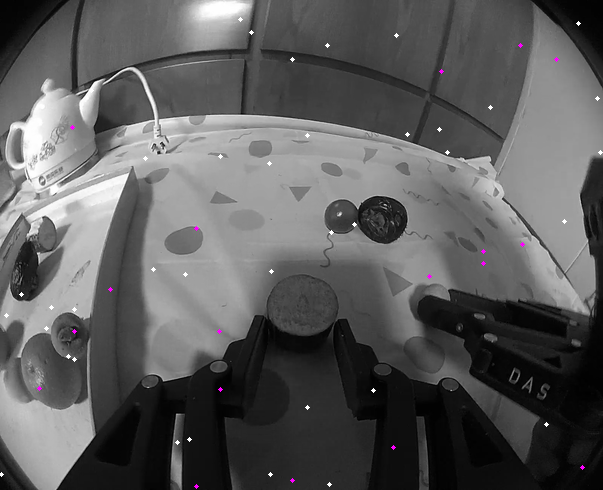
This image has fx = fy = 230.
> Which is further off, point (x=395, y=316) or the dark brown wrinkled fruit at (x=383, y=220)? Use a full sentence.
From the camera's viewpoint, the farther of point (x=395, y=316) and the dark brown wrinkled fruit at (x=383, y=220) is the dark brown wrinkled fruit at (x=383, y=220).
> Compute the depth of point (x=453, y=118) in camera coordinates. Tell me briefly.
From the lens, point (x=453, y=118) is about 0.396 metres away.
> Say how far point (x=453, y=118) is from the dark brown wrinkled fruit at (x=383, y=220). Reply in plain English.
Straight-line distance, point (x=453, y=118) to the dark brown wrinkled fruit at (x=383, y=220): 0.494 metres.
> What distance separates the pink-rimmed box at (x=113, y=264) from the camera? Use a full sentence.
The estimated depth of the pink-rimmed box at (x=113, y=264) from the camera is 0.113 metres.
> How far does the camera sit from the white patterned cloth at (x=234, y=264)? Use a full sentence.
The camera is separated from the white patterned cloth at (x=234, y=264) by 0.152 metres.
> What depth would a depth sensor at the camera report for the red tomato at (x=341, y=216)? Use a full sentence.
In camera coordinates, the red tomato at (x=341, y=216) has a depth of 0.187 metres.
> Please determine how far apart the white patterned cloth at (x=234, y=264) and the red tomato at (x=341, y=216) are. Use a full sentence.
The distance separating the white patterned cloth at (x=234, y=264) and the red tomato at (x=341, y=216) is roughly 0.095 metres.
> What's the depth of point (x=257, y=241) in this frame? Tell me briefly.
The camera is separated from point (x=257, y=241) by 0.172 metres.
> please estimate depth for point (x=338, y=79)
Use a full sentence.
Seen from the camera, point (x=338, y=79) lies at a depth of 0.331 metres.
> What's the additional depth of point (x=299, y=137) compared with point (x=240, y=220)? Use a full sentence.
The depth of point (x=299, y=137) exceeds that of point (x=240, y=220) by 0.167 metres.
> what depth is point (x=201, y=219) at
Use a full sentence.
As far as I can tell, point (x=201, y=219) is 0.177 metres from the camera.
